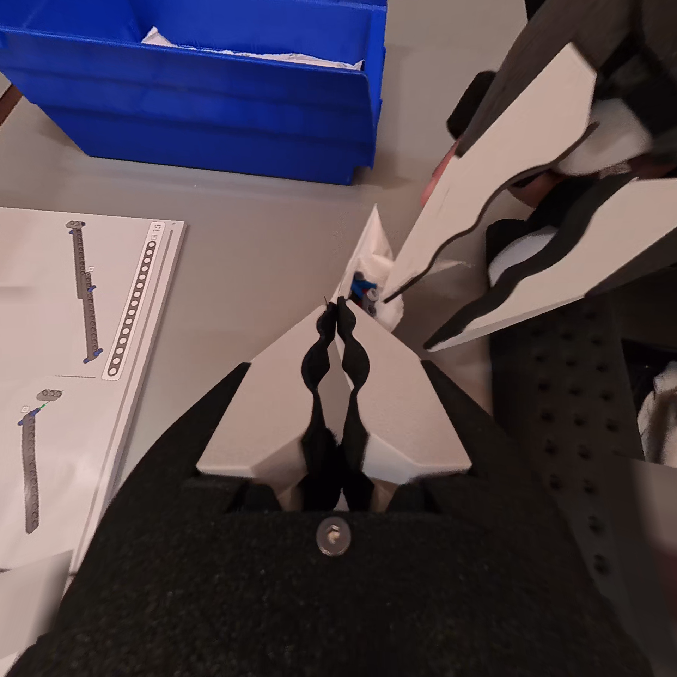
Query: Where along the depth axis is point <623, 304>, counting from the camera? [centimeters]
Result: It's about 27.9cm away.
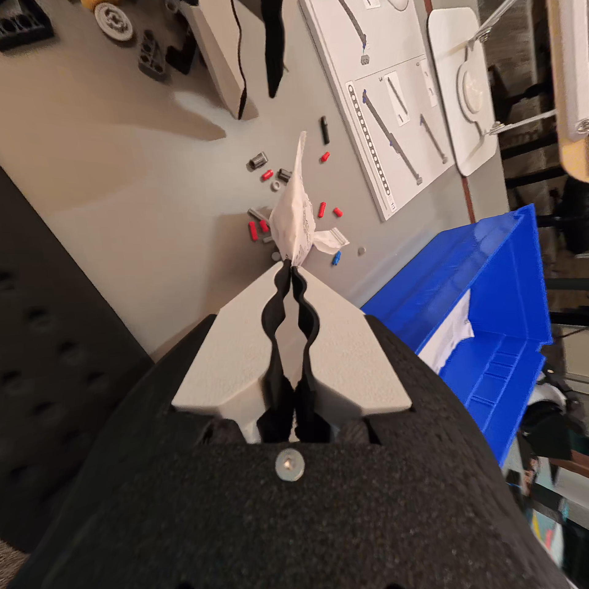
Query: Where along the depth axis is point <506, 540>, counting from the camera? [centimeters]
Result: It's about 4.3cm away.
